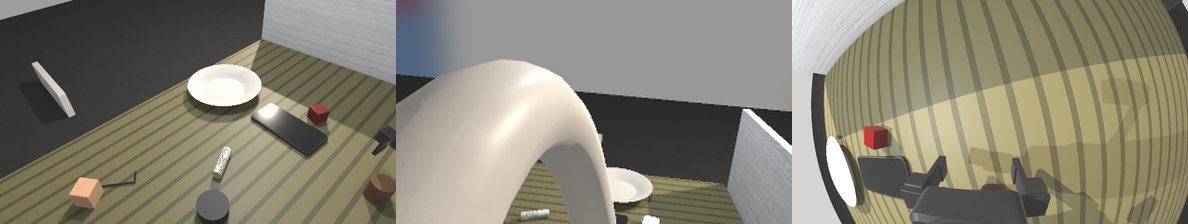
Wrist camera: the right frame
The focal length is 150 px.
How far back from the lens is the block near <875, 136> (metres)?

0.17 metres from the camera.

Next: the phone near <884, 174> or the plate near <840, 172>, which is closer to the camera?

The phone, it seems.

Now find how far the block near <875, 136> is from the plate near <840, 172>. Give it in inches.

11 inches or so.

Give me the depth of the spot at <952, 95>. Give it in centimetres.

The spot at <952, 95> sits about 18 centimetres away.

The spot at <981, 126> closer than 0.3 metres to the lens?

Yes

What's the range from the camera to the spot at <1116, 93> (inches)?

6 inches or so.

